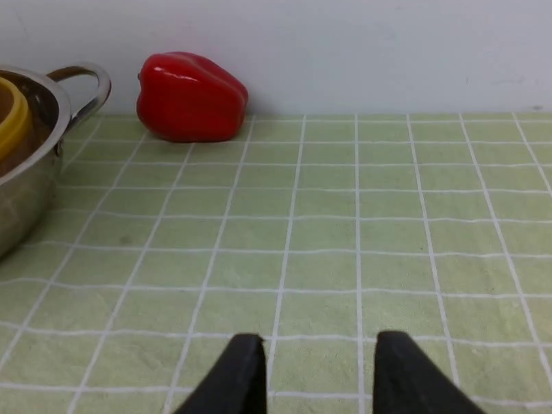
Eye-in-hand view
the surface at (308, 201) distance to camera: 46 centimeters.
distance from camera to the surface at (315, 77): 58 centimeters.
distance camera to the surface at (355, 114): 59 centimeters.
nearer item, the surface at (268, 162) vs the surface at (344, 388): The surface at (344, 388).
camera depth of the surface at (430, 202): 45 centimeters.
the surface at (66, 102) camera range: 45 centimeters.
